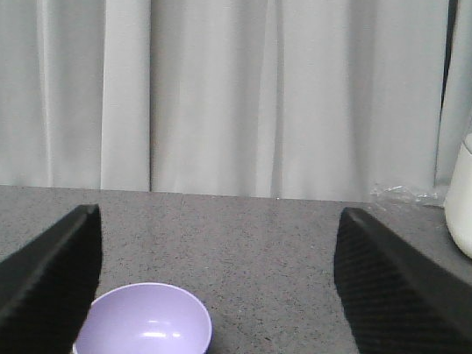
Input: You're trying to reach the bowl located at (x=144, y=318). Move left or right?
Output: Left
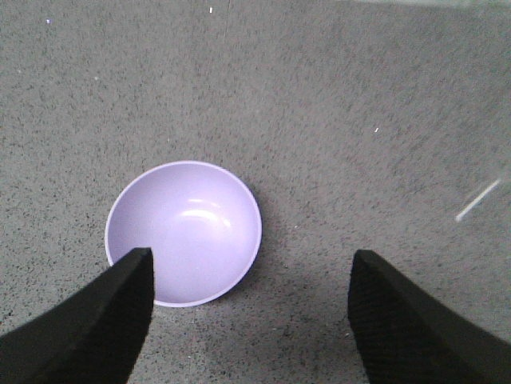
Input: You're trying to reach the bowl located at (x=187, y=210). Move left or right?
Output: Left
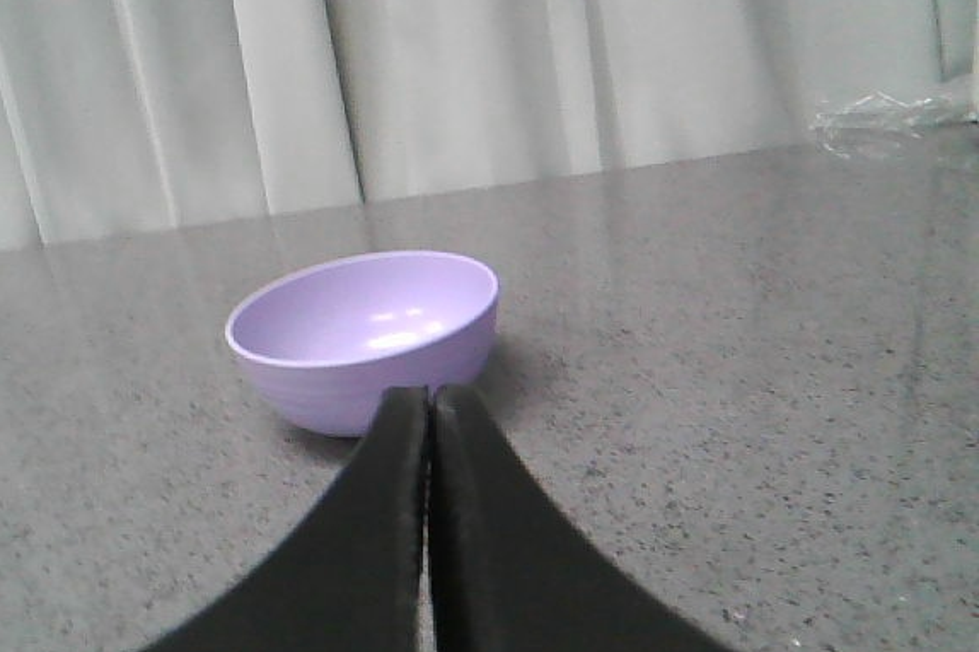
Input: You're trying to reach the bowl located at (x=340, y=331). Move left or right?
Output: Left
